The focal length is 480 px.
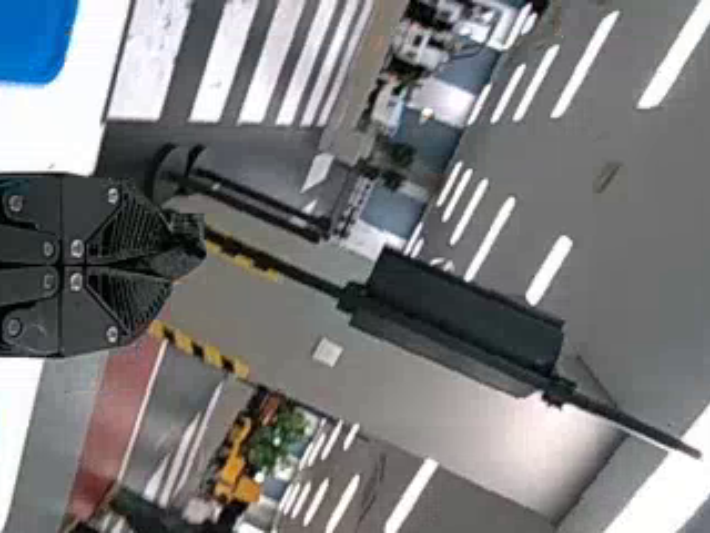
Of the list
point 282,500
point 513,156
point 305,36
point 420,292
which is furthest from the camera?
point 282,500

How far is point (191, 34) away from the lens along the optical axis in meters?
2.040

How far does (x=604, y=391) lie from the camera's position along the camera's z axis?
2.705 m

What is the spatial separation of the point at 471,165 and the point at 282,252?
8174 millimetres

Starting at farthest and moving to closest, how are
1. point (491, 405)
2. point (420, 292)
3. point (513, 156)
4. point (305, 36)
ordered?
point (513, 156)
point (305, 36)
point (491, 405)
point (420, 292)

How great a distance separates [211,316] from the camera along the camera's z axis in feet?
8.142

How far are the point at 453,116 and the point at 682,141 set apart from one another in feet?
27.666

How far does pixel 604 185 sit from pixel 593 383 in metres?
1.798

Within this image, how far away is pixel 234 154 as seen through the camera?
3.252 metres

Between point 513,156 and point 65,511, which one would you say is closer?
point 65,511

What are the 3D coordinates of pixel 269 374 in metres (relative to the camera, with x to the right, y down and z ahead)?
(-0.458, 0.574, 2.537)

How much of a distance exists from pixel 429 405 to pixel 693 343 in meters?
1.243

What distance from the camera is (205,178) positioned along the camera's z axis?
2647 mm

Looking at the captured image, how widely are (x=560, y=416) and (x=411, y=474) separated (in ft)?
9.190

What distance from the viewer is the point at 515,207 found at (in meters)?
5.861

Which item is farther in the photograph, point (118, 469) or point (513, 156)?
point (513, 156)

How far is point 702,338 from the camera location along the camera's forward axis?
2.259 m

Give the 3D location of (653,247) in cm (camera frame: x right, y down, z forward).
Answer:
(174.1, -11.1, 291.6)

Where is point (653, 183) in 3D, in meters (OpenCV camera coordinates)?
(1.923, -0.540, 3.218)

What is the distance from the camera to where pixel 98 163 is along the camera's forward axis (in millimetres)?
1780

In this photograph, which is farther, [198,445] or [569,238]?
[198,445]

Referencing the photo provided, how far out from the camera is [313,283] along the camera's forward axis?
5.329 ft

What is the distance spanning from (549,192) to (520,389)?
3.734m
